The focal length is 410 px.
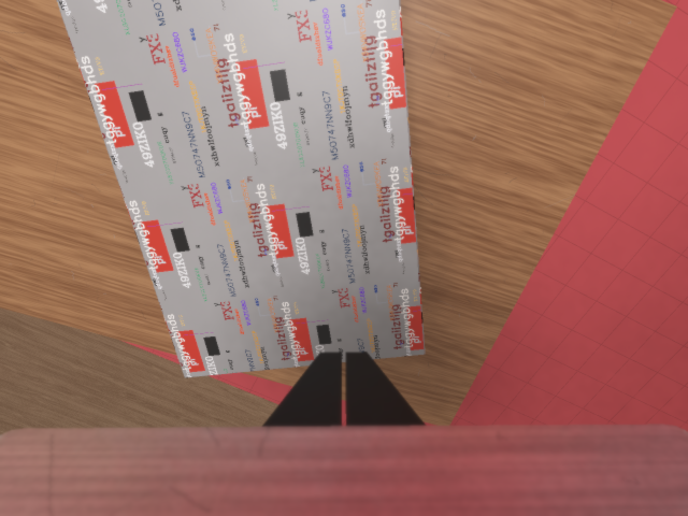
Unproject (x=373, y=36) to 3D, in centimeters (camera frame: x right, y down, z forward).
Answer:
(1.4, -10.3, 18.9)

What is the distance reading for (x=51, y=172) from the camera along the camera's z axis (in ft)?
0.862

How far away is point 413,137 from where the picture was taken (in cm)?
25.0

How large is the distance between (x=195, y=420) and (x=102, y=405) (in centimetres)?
26.5

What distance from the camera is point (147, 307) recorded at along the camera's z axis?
0.299 m

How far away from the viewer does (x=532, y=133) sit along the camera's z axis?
0.812 ft

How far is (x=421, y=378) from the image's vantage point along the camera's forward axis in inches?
12.48

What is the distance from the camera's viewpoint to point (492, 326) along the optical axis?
298 mm

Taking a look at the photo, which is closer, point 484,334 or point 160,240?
point 160,240

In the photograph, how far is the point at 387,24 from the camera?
0.187 m

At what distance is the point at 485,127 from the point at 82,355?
1.216 m

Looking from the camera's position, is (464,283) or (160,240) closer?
(160,240)

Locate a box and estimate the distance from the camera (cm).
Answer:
[261,171], 21.3 cm

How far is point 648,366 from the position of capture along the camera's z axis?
309mm

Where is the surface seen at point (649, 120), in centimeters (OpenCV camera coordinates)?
(18.3, -8.2, 24.4)

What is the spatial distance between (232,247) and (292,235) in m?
0.035

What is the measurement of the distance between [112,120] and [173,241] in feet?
0.222

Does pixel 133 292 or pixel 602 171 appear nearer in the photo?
pixel 602 171
